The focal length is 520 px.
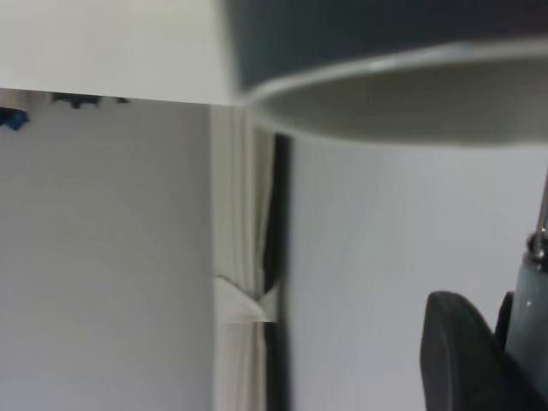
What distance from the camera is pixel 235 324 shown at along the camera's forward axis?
3.897 ft

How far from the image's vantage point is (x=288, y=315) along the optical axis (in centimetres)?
114.5

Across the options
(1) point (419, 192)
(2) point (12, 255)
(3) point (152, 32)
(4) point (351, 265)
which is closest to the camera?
(3) point (152, 32)

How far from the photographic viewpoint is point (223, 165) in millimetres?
1211

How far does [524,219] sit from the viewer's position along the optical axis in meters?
0.429

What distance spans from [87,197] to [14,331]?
36.3 cm

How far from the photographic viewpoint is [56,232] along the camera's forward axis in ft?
4.249

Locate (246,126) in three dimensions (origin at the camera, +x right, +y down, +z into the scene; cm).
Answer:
(-7.5, -19.1, 116.9)

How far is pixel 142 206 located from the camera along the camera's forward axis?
1.338 metres

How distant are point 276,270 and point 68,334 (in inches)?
21.48

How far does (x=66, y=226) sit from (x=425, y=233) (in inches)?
39.19

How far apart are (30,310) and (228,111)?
0.677m

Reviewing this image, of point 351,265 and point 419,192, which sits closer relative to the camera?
point 419,192

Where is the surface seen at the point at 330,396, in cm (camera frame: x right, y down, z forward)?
(8.5, 31.2, 88.8)

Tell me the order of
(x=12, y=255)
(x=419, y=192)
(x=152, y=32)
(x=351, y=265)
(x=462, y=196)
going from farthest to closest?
(x=12, y=255)
(x=351, y=265)
(x=419, y=192)
(x=462, y=196)
(x=152, y=32)

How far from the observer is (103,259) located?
131.6 centimetres

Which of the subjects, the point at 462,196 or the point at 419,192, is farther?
the point at 419,192

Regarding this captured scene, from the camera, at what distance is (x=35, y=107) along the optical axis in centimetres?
128.9

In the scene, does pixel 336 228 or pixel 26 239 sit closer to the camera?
pixel 336 228

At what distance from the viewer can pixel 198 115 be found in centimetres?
137.2

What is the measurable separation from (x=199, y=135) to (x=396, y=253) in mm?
846

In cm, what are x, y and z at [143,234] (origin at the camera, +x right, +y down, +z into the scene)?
(-34.7, 5.7, 133.6)

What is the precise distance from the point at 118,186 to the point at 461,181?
1002 mm
